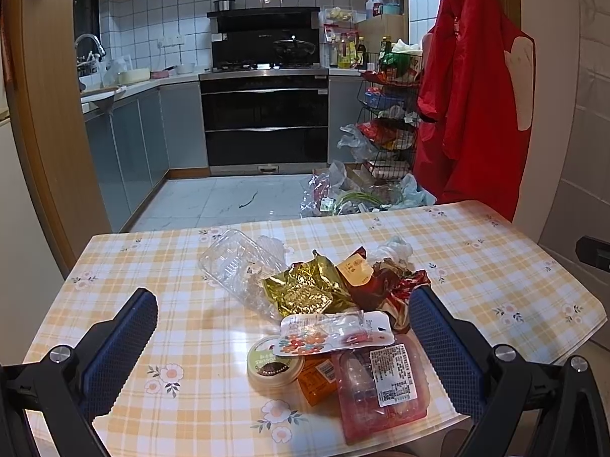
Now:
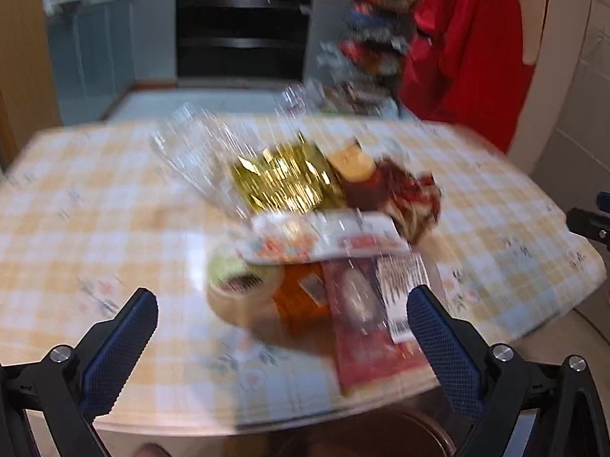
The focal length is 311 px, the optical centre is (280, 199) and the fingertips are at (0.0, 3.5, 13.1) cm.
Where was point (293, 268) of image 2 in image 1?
[311, 357]
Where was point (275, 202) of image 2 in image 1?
[297, 306]
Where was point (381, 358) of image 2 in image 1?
[374, 419]
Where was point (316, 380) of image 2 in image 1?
[328, 435]
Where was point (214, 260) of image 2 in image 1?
[253, 352]
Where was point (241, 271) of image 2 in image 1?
[272, 360]
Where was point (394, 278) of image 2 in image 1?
[382, 362]
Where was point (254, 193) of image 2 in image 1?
[281, 300]
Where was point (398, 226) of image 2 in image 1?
[392, 319]
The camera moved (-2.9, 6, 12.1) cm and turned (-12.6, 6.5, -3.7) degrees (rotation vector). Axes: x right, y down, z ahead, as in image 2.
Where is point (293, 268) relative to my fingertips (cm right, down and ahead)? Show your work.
Same point in image 1: (311, 357)
Lens distortion: too large to triangulate
Depth ≈ 34.0 cm
Right of the camera = (x - centre x) · depth / focal length = (293 - 280) · 34.0 / 311 = 1.4 cm
Down from the camera = (y - centre y) · depth / focal length = (268 - 199) · 34.0 / 311 = 7.5 cm
Offset = (right, down, depth) - fingertips = (1.4, 7.5, 34.0) - (0.0, 3.5, 13.1) = (1.4, 4.0, 20.9) cm
Between the fingers? no
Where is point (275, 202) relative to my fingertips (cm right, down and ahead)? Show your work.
Same point in image 1: (297, 306)
Lens distortion: too large to triangulate
Depth ≈ 37.8 cm
Right of the camera = (x - centre x) · depth / focal length = (275 - 280) · 37.8 / 311 = -0.6 cm
Down from the camera = (y - centre y) · depth / focal length = (202 - 199) · 37.8 / 311 = 0.4 cm
Offset = (right, down, depth) - fingertips = (-0.6, 0.4, 37.8) - (0.0, 3.5, 13.1) = (-0.6, -3.1, 24.7) cm
Between the fingers? no
